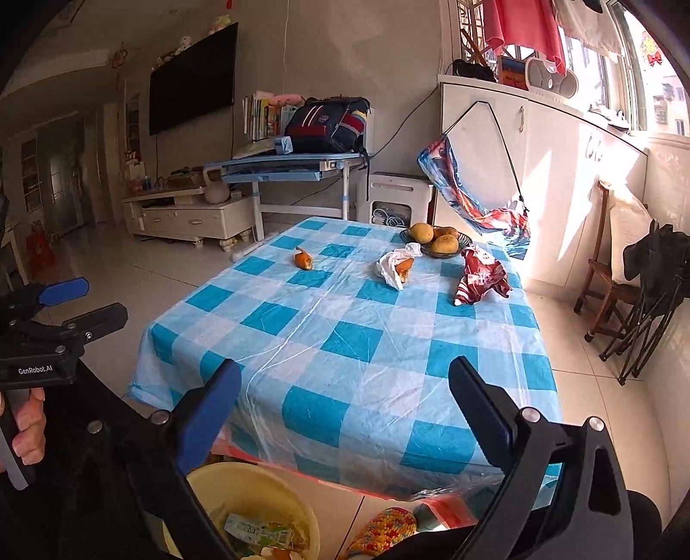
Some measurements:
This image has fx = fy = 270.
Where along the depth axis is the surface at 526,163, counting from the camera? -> Looks like 89.2 centimetres.
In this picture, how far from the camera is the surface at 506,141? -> 88.0 centimetres.
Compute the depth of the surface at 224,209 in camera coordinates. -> Roughly 143.6 centimetres from the viewpoint.
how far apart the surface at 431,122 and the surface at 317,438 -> approx 146.8 centimetres
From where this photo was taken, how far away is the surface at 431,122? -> It's 115.3 centimetres away.
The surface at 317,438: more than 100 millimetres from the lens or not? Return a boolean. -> True
